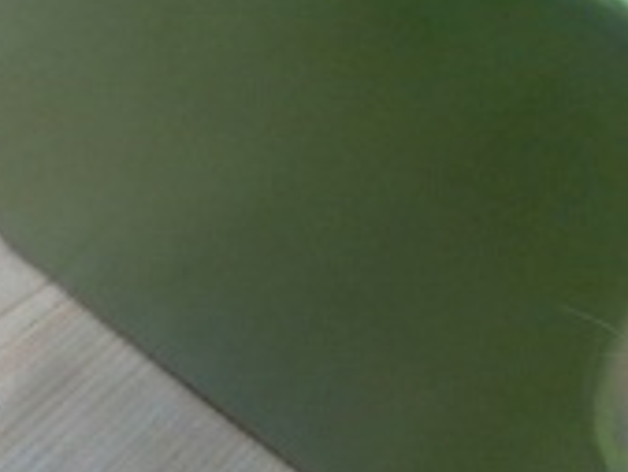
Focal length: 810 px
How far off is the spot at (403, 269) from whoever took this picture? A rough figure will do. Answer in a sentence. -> The spot at (403, 269) has a depth from the camera of 4in.
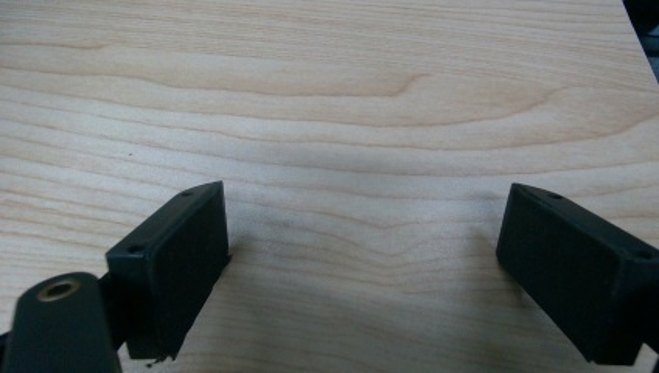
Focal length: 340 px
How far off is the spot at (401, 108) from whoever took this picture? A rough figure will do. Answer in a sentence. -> The spot at (401, 108) has a depth from the camera of 5in.
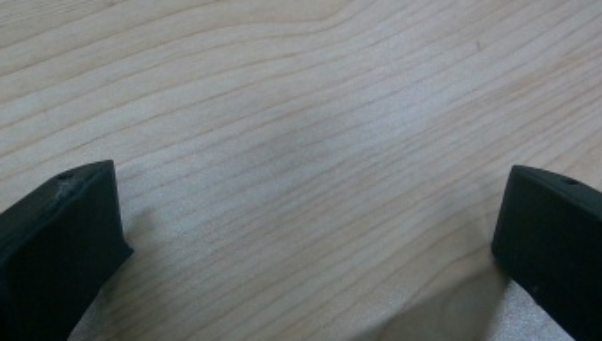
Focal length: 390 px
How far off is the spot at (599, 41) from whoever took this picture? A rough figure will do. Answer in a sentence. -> The spot at (599, 41) has a depth from the camera of 5in.
